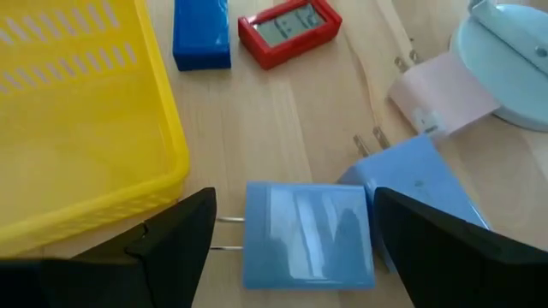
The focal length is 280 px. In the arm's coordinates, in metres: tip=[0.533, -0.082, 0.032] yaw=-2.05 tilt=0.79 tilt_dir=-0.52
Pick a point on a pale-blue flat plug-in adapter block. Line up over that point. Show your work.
Pale-blue flat plug-in adapter block: pixel (309, 233)
Going straight down, the gripper lands at: (295, 209)
Error right in the picture ≈ 0.006 m
Error up in the picture ≈ -0.010 m
Picture right, in the arm's axes = (cos(yaw), sin(yaw)) = (cos(-2.05), sin(-2.05)) = (-0.461, -0.887)
Picture up, in the arm's axes = (-sin(yaw), cos(yaw)) = (0.887, -0.461)
Move = error right × picture right + error up × picture up = 0.006 × (-0.461, -0.887) + (-0.010) × (0.887, -0.461) = (-0.012, -0.001) m
New position = tip + move = (0.533, -0.082) + (-0.012, -0.001) = (0.521, -0.083) m
Length of the move = √((-0.012)² + (-0.001)²) = 0.012 m
Already lined up (within 0.02 m)? 0.012 < 0.02, so yes
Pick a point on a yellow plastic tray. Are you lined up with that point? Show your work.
Yellow plastic tray: pixel (76, 111)
Going straight down, the gripper lands at: (295, 209)
Error right in the picture ≈ -0.127 m
Error up in the picture ≈ 0.062 m
Picture right, in the arm's axes = (cos(yaw), sin(yaw)) = (cos(-2.05), sin(-2.05)) = (-0.461, -0.887)
Picture up, in the arm's axes = (-sin(yaw), cos(yaw)) = (0.887, -0.461)
Move = error right × picture right + error up × picture up = -0.127 × (-0.461, -0.887) + 0.062 × (0.887, -0.461) = (0.114, 0.084) m
New position = tip + move = (0.533, -0.082) + (0.114, 0.084) = (0.647, 0.002) m
Length of the move = √(0.114² + 0.084²) = 0.142 m
Lined up (within 0.02 m)? 0.142 ≥ 0.02, so no
